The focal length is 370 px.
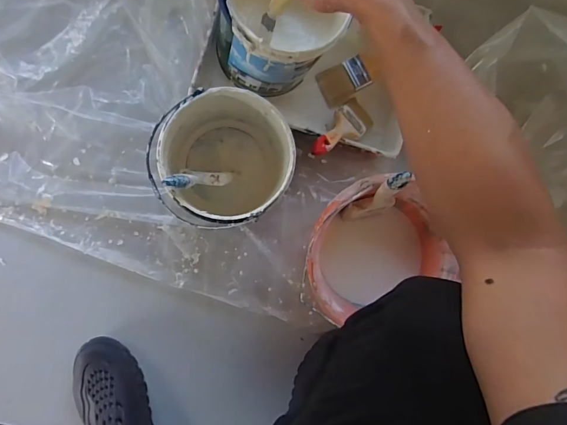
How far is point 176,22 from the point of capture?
25.48 inches

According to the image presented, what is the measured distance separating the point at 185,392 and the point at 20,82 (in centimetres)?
62.2

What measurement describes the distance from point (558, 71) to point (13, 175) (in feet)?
3.083

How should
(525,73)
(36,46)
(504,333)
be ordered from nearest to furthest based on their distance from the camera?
(504,333)
(36,46)
(525,73)

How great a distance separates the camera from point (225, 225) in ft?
1.632

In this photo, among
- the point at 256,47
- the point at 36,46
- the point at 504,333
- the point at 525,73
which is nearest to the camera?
the point at 504,333

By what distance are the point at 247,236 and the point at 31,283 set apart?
1.354 ft

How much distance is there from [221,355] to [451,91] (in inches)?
22.07

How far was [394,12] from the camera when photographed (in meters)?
0.327

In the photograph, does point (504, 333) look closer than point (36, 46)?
Yes

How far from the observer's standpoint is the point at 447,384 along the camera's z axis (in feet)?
0.925

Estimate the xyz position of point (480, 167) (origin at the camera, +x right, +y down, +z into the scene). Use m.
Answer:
(0.138, -0.034, 0.278)

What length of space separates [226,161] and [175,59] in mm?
203

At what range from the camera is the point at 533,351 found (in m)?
0.240

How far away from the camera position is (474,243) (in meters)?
0.290

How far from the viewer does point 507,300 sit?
0.858 feet

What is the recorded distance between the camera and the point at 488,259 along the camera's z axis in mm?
280

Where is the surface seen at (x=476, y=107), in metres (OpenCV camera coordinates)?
(0.144, -0.081, 0.292)

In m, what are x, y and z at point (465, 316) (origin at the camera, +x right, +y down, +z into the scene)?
(0.125, 0.072, 0.280)

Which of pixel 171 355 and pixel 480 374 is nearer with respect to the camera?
pixel 480 374

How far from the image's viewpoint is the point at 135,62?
0.643m

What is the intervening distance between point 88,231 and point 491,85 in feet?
2.394
